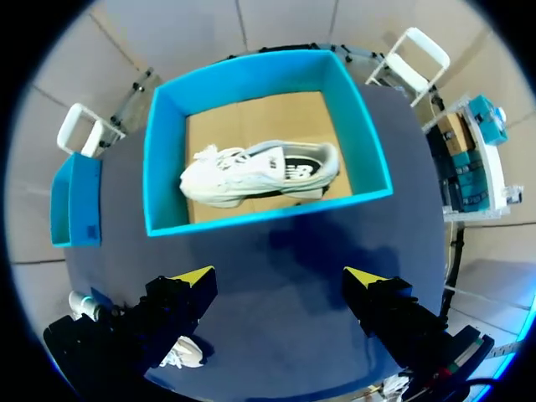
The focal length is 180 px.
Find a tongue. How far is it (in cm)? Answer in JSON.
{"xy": [269, 162], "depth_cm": 25.6}
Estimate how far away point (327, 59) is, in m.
0.258
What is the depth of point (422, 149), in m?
0.367
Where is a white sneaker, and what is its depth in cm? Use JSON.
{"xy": [295, 169], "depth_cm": 31.5}
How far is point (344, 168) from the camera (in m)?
0.354
